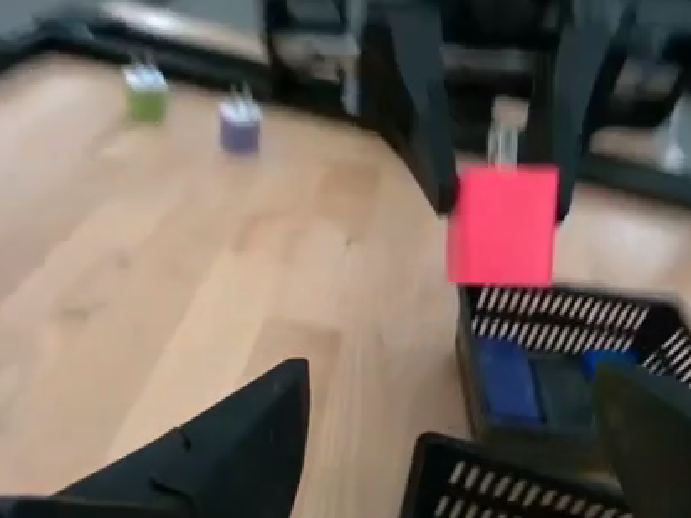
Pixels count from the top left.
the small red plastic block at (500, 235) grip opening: 35mm
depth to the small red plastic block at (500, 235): 181mm
